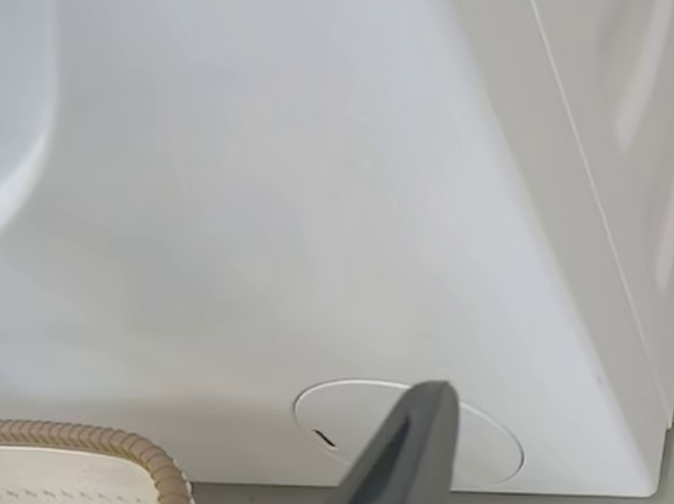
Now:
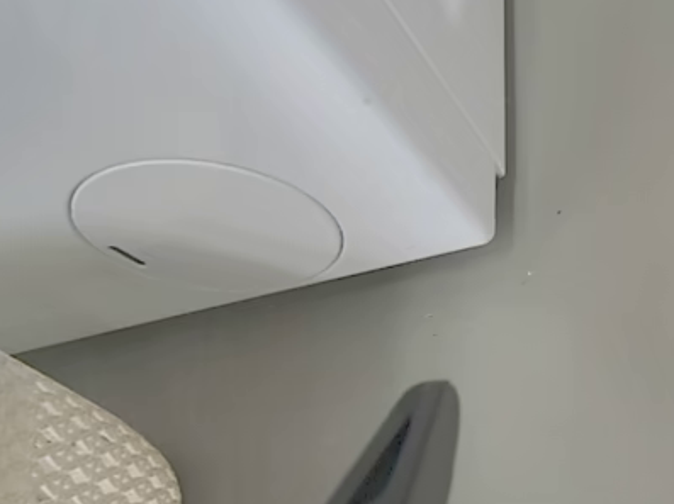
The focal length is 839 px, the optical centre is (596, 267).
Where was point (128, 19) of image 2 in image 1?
[428, 284]
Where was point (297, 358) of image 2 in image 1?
out of view
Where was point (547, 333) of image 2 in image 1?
out of view
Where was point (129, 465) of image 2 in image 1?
out of view
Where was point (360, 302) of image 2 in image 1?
out of view
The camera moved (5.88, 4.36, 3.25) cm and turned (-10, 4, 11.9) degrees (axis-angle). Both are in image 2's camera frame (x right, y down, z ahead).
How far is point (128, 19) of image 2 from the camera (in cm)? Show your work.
Match in image 1: (428, 284)
Lens distortion: small
Corrected for the turn = (428, 284) rotated by (10, -4, -11.9) degrees = (357, 178)
Disparity in x = 357 − 128 = 229 px
Pixels from centre = 357 − 596 = -239 px
Depth = (focal length × move right − pixels from centre × move ahead) ÷ disparity = (839 × 5.88 − (-239) × 3.25) ÷ 229 = (4933.32 − (-776.75)) ÷ 229 = 5710.07 ÷ 229 = 24.9 cm
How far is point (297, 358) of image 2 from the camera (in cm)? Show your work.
Match in image 1: out of view, so can't triangulate
Estimated depth ≈ 40.5 cm
